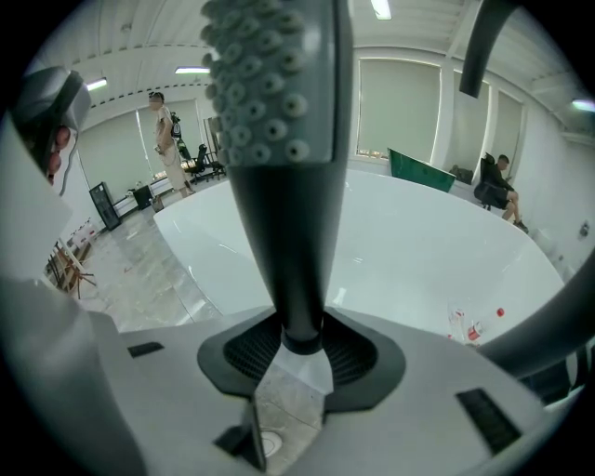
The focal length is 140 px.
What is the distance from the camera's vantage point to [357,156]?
109.22 inches

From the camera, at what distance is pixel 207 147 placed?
10.917 feet

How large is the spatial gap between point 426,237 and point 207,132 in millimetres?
5294

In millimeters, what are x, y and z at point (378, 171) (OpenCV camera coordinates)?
(1739, -1449, 2677)

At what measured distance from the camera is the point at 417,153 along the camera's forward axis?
2117mm

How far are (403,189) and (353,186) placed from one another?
0.808 ft

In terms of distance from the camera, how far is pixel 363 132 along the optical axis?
2.511 metres

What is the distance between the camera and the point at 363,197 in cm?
67.9

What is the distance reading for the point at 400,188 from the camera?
56.8 centimetres

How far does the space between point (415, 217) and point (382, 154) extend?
2924 millimetres

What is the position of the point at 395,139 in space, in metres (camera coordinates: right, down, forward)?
(2.002, -2.038, 2.236)

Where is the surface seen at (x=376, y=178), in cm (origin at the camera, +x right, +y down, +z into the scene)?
(38.5, -29.1, 61.7)

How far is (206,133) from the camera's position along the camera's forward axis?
124.10 inches

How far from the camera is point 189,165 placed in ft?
10.369

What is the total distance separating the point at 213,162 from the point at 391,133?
4444mm

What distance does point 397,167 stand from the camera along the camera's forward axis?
6.528ft
